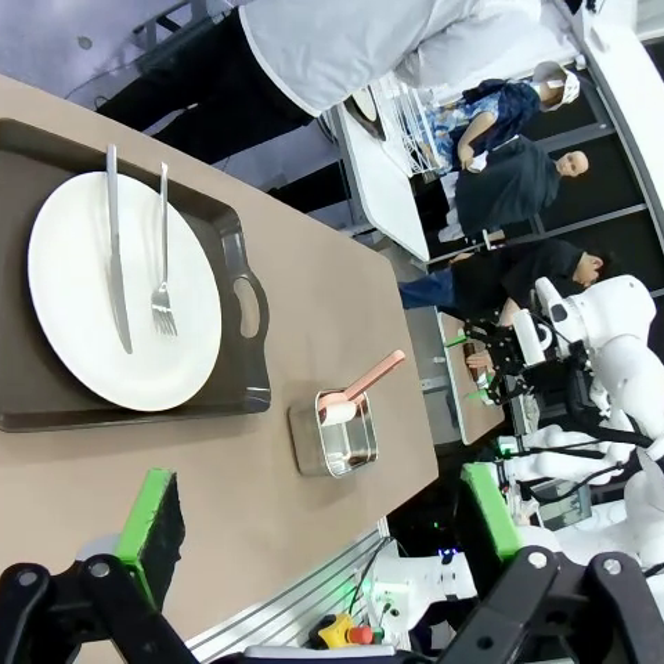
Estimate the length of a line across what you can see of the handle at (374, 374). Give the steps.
Actual size ≈ 11.0 cm
Edge pixels: (346, 397), (403, 351)
Size in the image = √((403 - 346)² + (397 - 351)²) = 73 px
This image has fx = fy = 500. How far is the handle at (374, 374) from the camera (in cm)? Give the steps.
Depth = focal length · actual size / size in the image = 500 · 11.0 / 73 = 75.3 cm
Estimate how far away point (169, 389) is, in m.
0.499
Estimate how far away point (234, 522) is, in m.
0.556
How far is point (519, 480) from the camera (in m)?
2.083
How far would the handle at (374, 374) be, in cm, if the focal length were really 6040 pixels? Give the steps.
Depth = focal length · actual size / size in the image = 6040 · 11.0 / 73 = 910.1 cm
